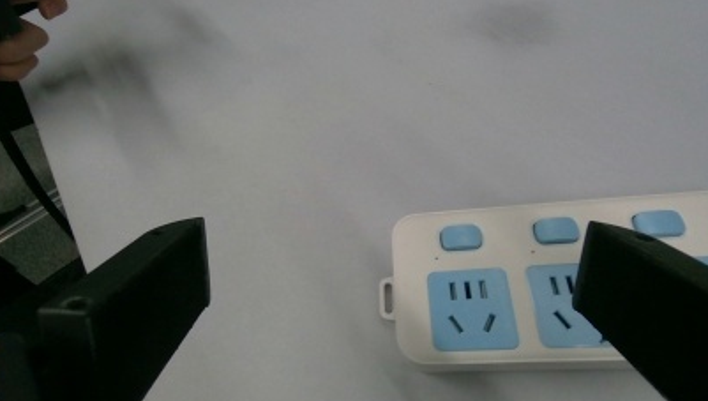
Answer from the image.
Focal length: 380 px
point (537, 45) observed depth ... 0.266 m
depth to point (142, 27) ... 0.379 m
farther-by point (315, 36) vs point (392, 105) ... 0.053 m
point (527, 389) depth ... 0.168 m
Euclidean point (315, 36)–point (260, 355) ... 0.249 m
